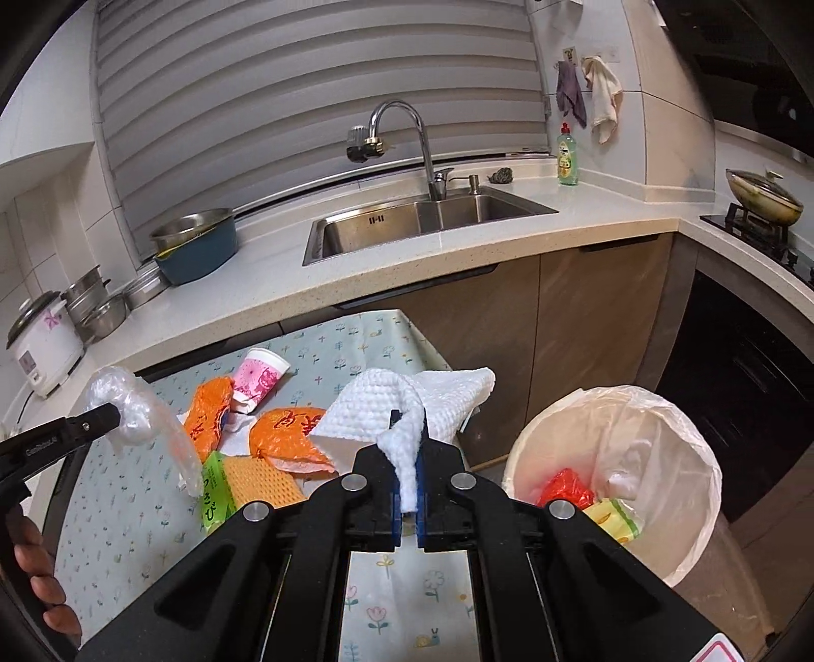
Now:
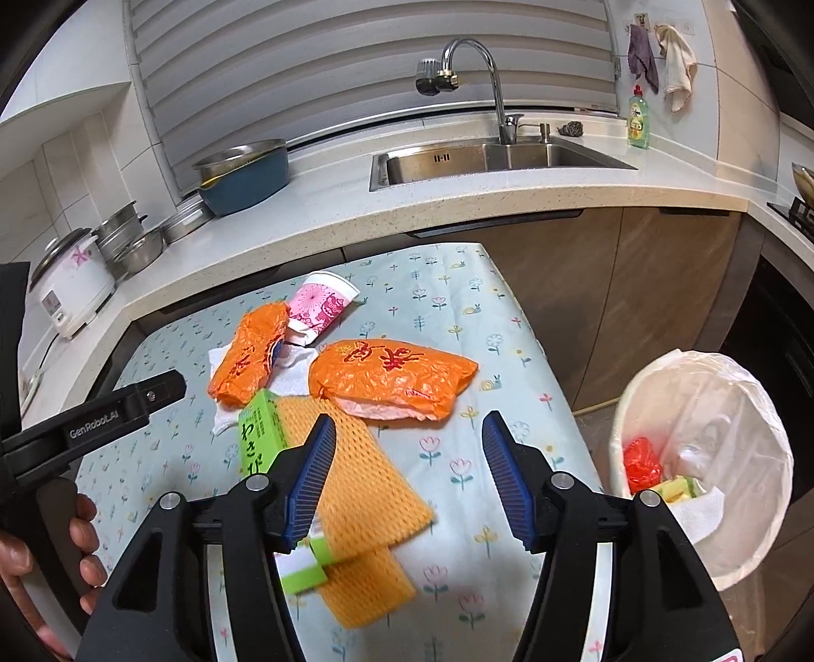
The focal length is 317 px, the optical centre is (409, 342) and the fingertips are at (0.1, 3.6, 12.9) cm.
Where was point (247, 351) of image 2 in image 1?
[201, 419]
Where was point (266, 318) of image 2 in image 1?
[215, 391]
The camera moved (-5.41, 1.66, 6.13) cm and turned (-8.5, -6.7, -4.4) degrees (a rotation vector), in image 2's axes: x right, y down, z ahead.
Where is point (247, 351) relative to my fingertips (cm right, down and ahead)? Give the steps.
Match in image 1: (201, 419)
Lens distortion: too large to triangulate
Depth by eye ~ 29.8 cm
Right of the camera ~ -16.8 cm
Down from the camera ~ 0.9 cm
Offset = (right, down, depth) - fingertips = (-16.8, 0.9, 29.8) - (0.1, 3.6, 12.9) = (-16.9, -2.7, 16.9) cm
If I closed now, would that point be between the fingertips? no
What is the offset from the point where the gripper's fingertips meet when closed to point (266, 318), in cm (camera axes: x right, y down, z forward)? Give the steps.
Match in image 1: (215, 391)
Lens distortion: too large to triangulate
Depth by eye ~ 33.1 cm
Right of the camera ~ -16.1 cm
Down from the camera ~ -2.7 cm
Offset = (right, down, depth) - fingertips = (-16.1, -2.7, 33.1) - (0.1, 3.6, 12.9) = (-16.2, -6.3, 20.2) cm
If I closed now, would that point be between the fingertips? no
